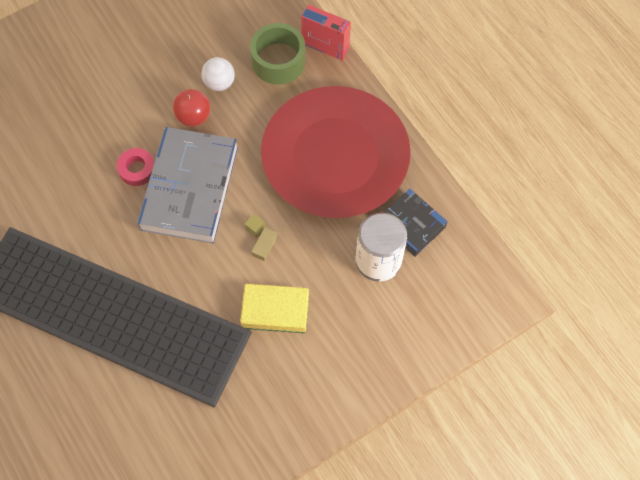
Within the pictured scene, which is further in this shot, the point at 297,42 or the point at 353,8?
the point at 353,8

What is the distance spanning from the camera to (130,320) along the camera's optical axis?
1503 millimetres

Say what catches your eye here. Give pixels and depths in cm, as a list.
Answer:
- can (380,246): 145.0 cm

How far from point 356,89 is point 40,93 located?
0.55 metres

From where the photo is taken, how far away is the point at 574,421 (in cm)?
211.6

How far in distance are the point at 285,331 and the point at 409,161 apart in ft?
1.16

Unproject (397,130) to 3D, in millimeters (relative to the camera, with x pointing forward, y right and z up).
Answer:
(1634, 131, 185)

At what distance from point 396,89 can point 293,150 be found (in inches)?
34.58

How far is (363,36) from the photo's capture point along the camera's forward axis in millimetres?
2510

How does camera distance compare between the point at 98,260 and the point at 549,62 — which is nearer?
the point at 98,260

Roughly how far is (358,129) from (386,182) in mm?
115

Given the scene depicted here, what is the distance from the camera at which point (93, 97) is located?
1.68 metres

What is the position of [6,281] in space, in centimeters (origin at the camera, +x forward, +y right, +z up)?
(152.8, -49.6, -6.6)

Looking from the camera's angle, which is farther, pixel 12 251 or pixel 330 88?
pixel 330 88

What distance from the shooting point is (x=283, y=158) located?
1622 millimetres

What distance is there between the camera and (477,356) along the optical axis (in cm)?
149.8

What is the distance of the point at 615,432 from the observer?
210.7cm

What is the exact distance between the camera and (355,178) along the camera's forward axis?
1.61 m
